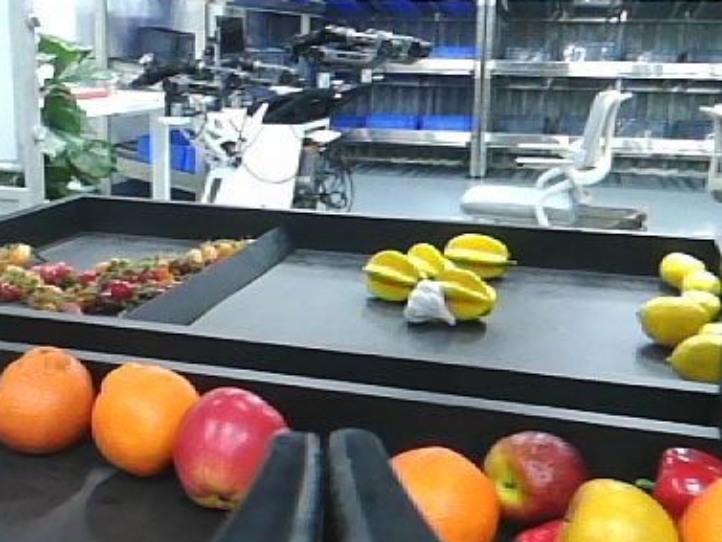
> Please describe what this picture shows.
The picture shows black display trays holding assorted fruit and other produce in front of a dark gripper, with a white chair, shelving and equipment in the room behind.
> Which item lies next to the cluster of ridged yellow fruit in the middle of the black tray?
A white garlic bulb lies next to the ridged yellow fruit.
> I need to know which of the red apple at [226, 445] and point [267, 366] is farther from the camera.
point [267, 366]
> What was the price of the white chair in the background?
The photo cannot show that.
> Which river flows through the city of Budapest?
The Danube flows through Budapest.
